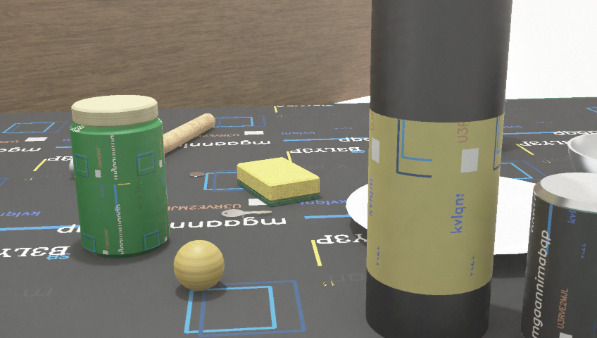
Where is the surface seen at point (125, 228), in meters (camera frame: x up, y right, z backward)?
(-0.051, -0.150, -0.605)

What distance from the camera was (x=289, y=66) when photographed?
482.1cm

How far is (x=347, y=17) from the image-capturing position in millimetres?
5143

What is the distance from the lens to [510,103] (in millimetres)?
1279

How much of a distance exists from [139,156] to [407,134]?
25.9cm

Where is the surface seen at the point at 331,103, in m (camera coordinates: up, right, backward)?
(0.485, 0.249, -5.206)

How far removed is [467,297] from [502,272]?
13.5 cm

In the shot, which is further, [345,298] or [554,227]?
[345,298]

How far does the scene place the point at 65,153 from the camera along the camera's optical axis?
963mm

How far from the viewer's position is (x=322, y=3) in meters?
4.93

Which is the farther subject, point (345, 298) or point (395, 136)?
point (345, 298)

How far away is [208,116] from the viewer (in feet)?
3.54

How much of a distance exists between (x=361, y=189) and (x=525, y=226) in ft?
0.55

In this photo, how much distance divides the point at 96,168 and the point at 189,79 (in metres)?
3.72

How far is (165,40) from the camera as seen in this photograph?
13.334 ft

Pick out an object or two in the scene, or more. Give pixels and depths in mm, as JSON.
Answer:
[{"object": "sponge", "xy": [278, 182], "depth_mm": 743}, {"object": "key", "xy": [241, 214], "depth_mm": 713}]

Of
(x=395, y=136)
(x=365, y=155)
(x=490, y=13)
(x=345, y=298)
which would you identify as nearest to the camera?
(x=490, y=13)

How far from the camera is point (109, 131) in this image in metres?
0.58
